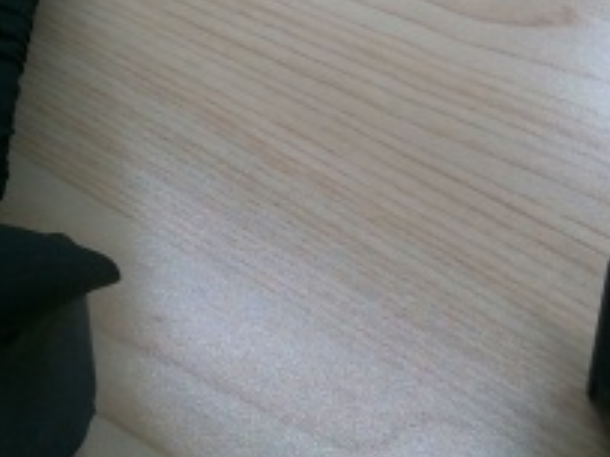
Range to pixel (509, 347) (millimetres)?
Its depth is about 108 mm.
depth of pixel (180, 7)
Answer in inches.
Pixel (180, 7) sits about 5.9 in away.
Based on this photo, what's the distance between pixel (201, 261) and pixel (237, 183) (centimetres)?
Around 1.8 cm.
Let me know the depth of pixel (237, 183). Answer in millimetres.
Looks like 124 mm.
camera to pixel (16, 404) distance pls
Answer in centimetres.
Around 6.7 cm.
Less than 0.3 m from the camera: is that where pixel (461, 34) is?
Yes
